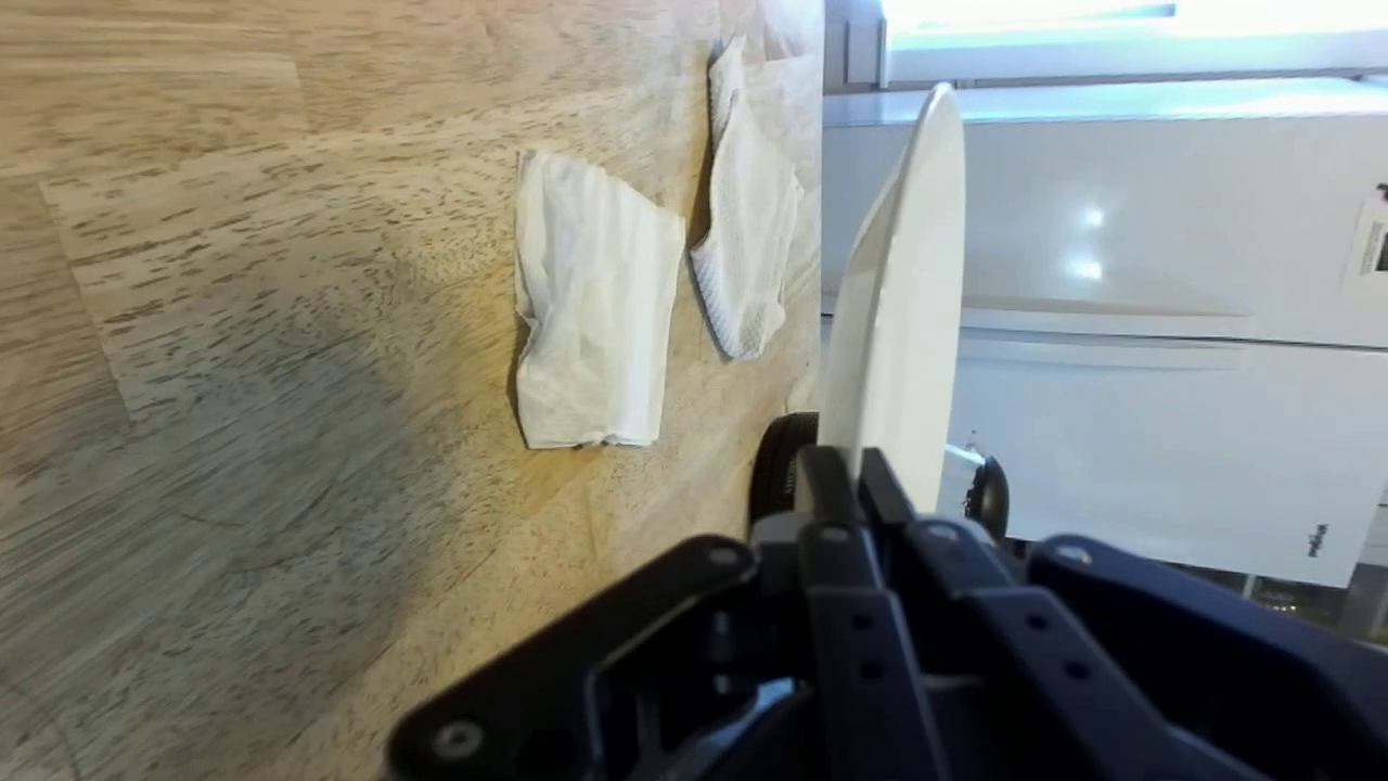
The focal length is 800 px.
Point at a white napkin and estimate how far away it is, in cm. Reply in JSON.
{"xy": [600, 240], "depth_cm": 41.0}
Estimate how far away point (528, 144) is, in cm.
36.4
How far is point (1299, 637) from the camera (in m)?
0.10
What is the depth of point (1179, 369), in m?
1.58
